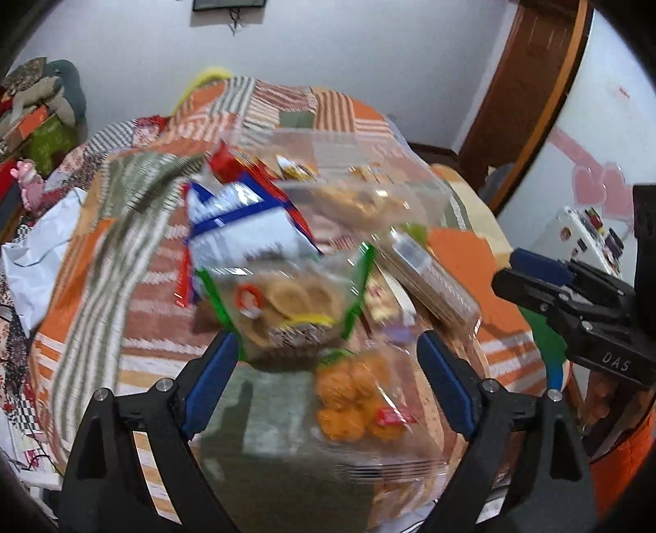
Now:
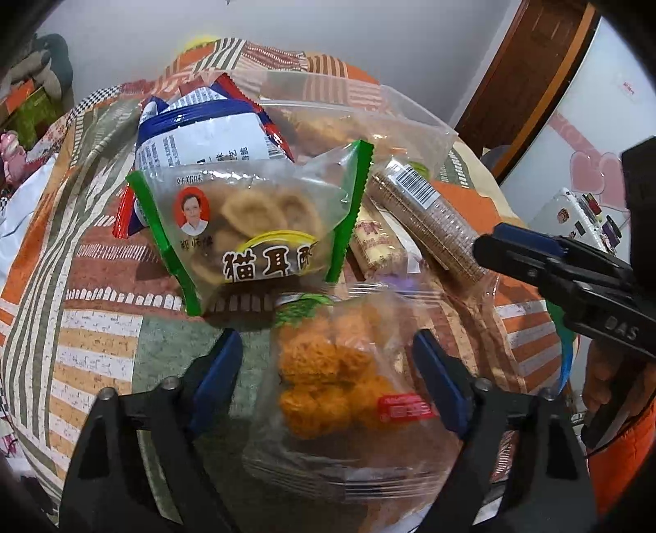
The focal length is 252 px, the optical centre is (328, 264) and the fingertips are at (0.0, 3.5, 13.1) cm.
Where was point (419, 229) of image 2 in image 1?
[414, 288]
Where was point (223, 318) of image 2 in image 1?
[266, 364]
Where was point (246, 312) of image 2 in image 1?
[282, 357]
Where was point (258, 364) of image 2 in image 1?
[294, 395]
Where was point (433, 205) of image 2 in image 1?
[425, 269]
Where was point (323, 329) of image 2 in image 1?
[345, 369]
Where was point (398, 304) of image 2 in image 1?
[397, 354]
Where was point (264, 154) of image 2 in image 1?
[294, 247]
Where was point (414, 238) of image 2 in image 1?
[410, 295]
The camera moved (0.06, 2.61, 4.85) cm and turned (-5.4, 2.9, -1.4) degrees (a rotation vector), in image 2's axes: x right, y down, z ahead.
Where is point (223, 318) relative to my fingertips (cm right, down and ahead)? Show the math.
In image 1: (266, 364)
Lens distortion: small
Without the rotation = (266, 364) rotated by (5.4, -2.9, 1.4) degrees = (252, 337)
Disparity in x = 252 - 223 = 29 px
Pixels from centre = 252 - 328 = -76 px
Depth = (focal length * move right - pixels from centre * move ahead) / disparity = (252 * 0.06 - (-76) * 4.85) / 29 = (15.12 - (-368.6)) / 29 = 383.72 / 29 = 13.2 cm
Right of the camera ~ -6.0 cm
Down from the camera ~ 3.0 cm
From the fingertips = (right, down, depth) - fingertips = (-6.0, 3.0, 13.2) - (0.0, 3.5, 13.1) = (-6.0, -0.5, 0.1) cm
Is that point where the fingertips would close? no
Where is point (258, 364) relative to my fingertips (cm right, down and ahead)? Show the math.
In image 1: (294, 395)
Lens distortion: significant, but it mostly cancels in the depth
Without the rotation = (294, 395) rotated by (5.4, -2.9, 1.4) degrees = (280, 366)
Disparity in x = 280 - 258 = 22 px
Pixels from centre = 280 - 328 = -48 px
Depth = (focal length * move right - pixels from centre * move ahead) / disparity = (252 * 0.06 - (-48) * 4.85) / 22 = (15.12 - (-232.8)) / 22 = 247.92 / 22 = 11.3 cm
Right of the camera ~ -3.5 cm
Down from the camera ~ 4.9 cm
From the fingertips = (right, down, depth) - fingertips = (-3.5, 4.9, 11.3) - (0.0, 3.5, 13.1) = (-3.5, 1.4, -1.8) cm
Is that point where the fingertips would close? maybe
